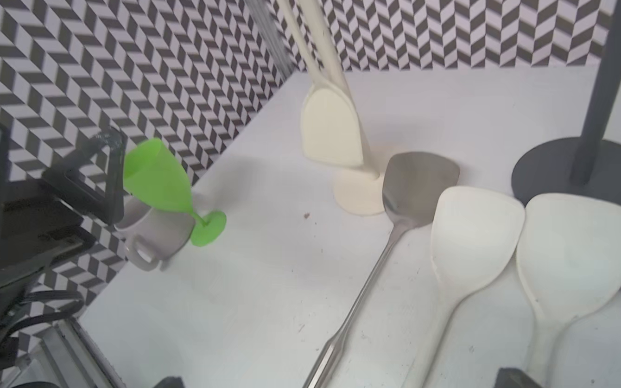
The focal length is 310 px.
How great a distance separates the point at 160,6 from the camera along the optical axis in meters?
0.630

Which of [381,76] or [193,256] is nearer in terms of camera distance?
[193,256]

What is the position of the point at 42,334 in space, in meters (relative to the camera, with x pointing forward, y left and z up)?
(0.536, 0.471, -0.230)

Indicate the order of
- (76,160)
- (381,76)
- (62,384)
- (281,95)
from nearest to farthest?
(76,160)
(62,384)
(381,76)
(281,95)

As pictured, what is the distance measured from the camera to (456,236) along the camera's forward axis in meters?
0.358

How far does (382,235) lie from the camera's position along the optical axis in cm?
41.4

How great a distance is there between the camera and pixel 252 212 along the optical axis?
536mm

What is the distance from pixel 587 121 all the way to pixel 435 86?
293 mm

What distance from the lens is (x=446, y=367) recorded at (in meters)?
0.296

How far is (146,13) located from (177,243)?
1.374 ft

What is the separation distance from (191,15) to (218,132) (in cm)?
24.3

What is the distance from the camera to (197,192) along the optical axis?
63.0 cm

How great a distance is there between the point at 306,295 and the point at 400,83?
1.414 feet

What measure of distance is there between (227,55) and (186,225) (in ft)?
1.393

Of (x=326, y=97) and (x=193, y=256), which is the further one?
(x=193, y=256)

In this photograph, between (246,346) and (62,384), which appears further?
(62,384)

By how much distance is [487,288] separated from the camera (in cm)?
32.7

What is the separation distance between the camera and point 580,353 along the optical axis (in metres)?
0.267

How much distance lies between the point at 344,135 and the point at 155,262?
0.385 meters

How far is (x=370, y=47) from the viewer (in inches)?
25.86

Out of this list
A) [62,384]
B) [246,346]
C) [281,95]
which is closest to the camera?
[246,346]

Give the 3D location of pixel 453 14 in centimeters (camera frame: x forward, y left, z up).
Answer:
(52.7, -23.7, 27.7)

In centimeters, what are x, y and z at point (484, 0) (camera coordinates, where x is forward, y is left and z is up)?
(48.9, -26.8, 27.7)
